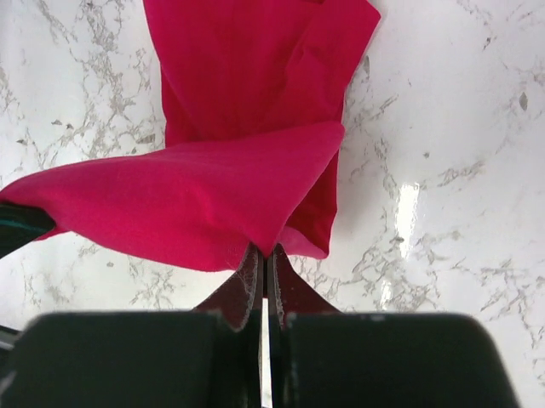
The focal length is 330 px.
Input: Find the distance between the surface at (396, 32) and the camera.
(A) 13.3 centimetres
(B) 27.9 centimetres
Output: (B) 27.9 centimetres
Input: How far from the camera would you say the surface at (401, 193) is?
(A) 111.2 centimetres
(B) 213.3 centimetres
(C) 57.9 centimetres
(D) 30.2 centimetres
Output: (D) 30.2 centimetres
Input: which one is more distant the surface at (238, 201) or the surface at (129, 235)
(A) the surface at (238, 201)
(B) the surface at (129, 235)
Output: (B) the surface at (129, 235)
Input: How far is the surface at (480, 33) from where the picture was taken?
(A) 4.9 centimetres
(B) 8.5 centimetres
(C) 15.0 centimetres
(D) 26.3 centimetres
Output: (D) 26.3 centimetres
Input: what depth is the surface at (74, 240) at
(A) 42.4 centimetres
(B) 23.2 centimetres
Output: (A) 42.4 centimetres
